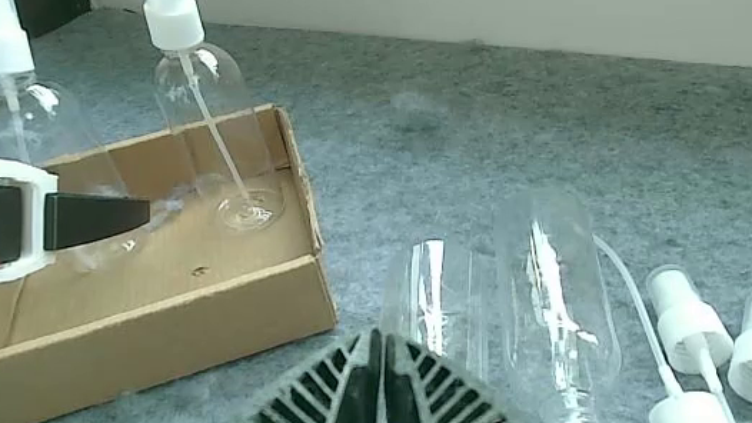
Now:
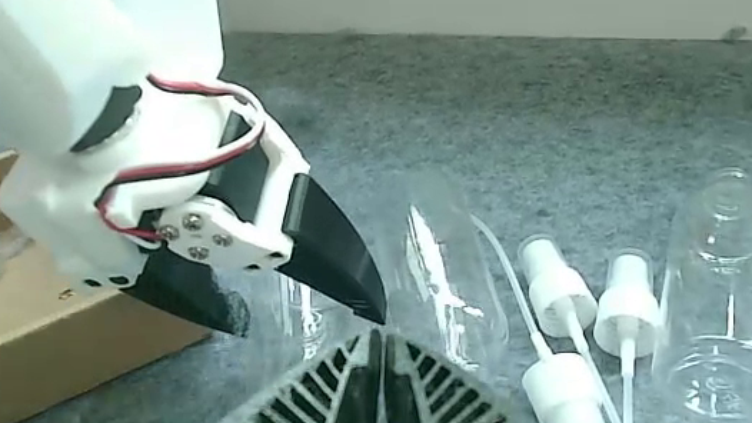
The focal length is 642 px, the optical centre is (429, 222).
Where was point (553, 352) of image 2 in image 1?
[683, 389]
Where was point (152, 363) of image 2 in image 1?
[276, 347]
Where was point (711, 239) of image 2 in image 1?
out of view
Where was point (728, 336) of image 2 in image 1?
out of view
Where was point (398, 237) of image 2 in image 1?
[518, 252]
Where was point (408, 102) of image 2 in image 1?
[532, 116]
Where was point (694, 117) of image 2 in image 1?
out of view
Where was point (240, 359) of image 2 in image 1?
hidden
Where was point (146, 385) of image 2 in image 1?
[270, 367]
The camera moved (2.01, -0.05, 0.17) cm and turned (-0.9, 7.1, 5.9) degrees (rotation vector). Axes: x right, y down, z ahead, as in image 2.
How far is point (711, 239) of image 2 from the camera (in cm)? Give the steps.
Same point in image 1: out of view, so can't triangulate
Estimated depth: about 27.8 cm
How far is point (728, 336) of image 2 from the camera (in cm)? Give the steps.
Same point in image 1: out of view, so can't triangulate
Estimated depth: about 24.0 cm
